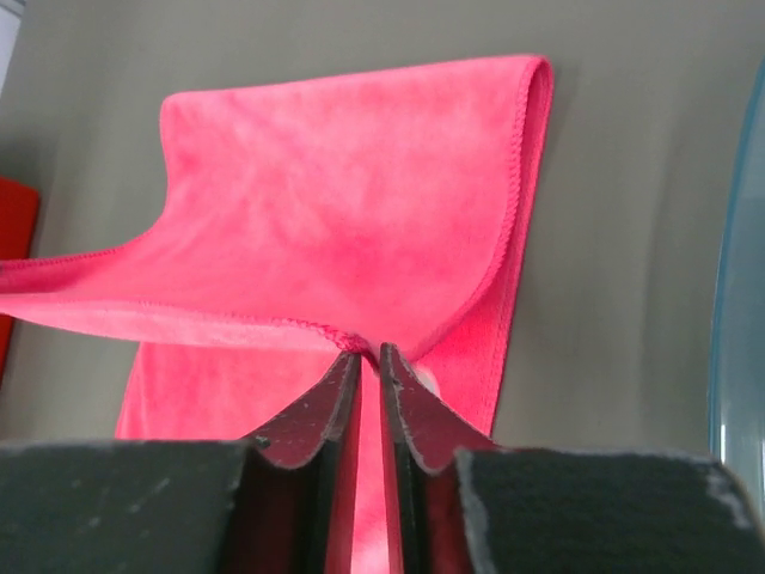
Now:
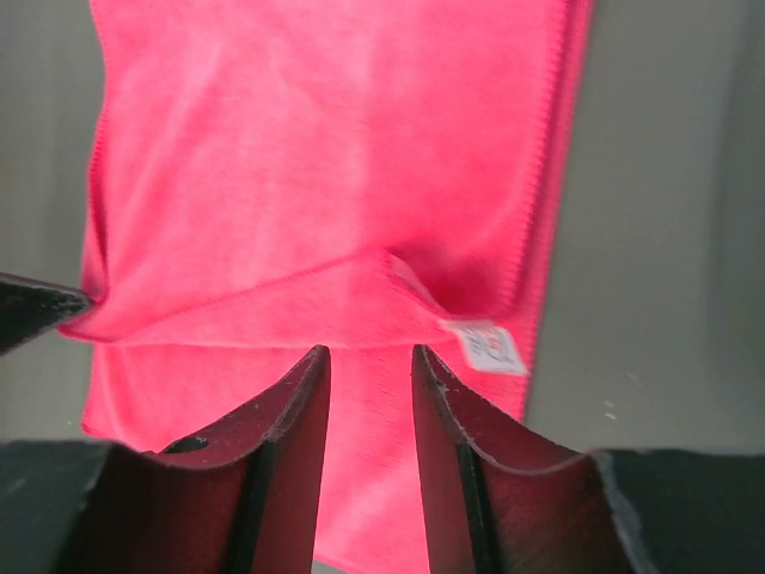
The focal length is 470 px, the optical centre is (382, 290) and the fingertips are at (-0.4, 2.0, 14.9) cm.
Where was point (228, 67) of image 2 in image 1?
[257, 185]
